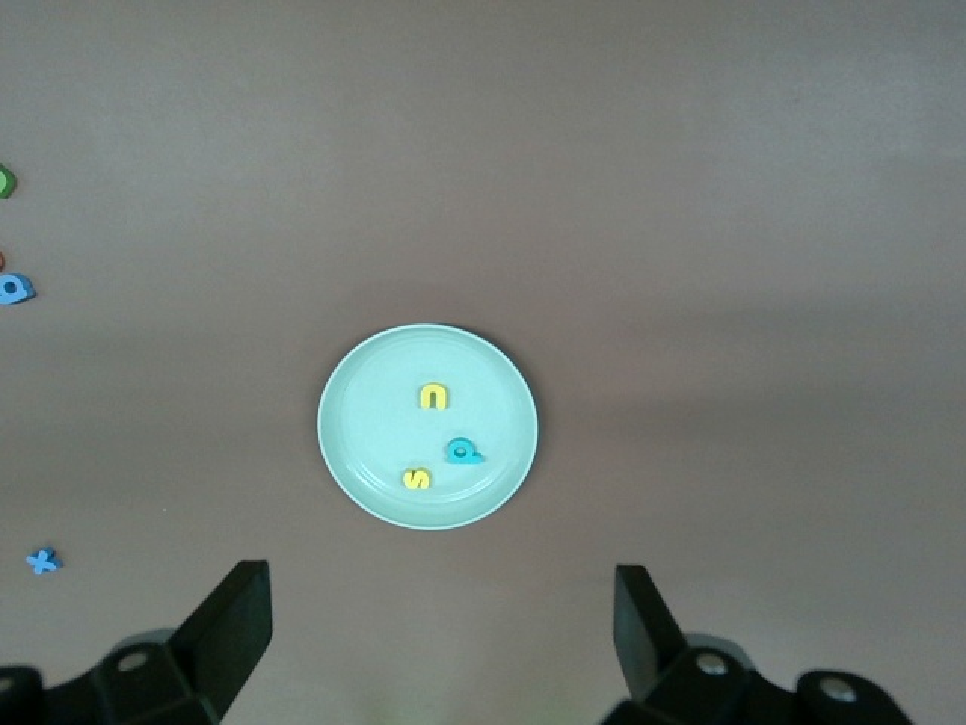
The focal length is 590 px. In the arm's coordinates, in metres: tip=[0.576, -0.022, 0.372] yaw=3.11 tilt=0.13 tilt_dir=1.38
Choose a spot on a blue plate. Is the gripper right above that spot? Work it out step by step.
Blue plate: pixel (397, 434)
Spot straight below the gripper: (477, 336)
Error right in the picture ≈ -0.077 m
Error up in the picture ≈ -0.096 m
Picture right, in the arm's axes = (cos(yaw), sin(yaw)) = (cos(3.11), sin(3.11)) = (-1.000, 0.032)
Picture up, in the arm's axes = (-sin(yaw), cos(yaw)) = (-0.032, -1.000)
Move = error right × picture right + error up × picture up = -0.077 × (-1.000, 0.032) + (-0.096) × (-0.032, -1.000) = (0.080, 0.094) m
New position = tip + move = (0.576, -0.022) + (0.080, 0.094) = (0.656, 0.072) m
Distance to move = √(0.080² + 0.094²) = 0.123 m
Lined up (within 0.02 m)? 0.123 ≥ 0.02, so no
